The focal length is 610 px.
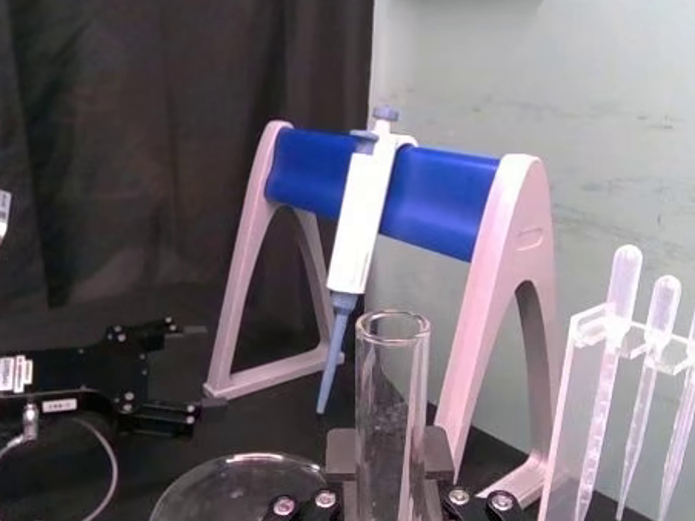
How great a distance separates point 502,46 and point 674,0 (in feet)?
0.702

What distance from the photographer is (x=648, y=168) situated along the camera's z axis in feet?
2.315

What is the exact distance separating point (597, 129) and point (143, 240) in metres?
0.641

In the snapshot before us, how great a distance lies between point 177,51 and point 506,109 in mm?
458

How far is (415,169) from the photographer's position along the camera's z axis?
0.438 metres

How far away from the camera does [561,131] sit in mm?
771

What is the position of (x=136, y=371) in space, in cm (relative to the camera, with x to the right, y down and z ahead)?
(-15.3, 8.0, 43.7)

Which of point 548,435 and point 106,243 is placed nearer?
point 548,435

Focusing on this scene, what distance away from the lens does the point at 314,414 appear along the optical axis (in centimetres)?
60.3

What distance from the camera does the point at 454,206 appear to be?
1.348 ft

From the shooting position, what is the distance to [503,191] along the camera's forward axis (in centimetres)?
37.3

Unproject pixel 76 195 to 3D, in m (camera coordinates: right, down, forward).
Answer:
(-0.367, -0.088, 0.811)

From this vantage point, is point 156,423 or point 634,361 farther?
point 634,361

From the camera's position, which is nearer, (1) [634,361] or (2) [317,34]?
(1) [634,361]

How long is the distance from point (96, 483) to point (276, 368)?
0.228m

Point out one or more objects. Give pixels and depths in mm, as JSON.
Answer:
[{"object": "test tube", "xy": [391, 408], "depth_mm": 137}]

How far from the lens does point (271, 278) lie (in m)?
1.029

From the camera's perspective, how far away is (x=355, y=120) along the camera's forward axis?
37.40 inches
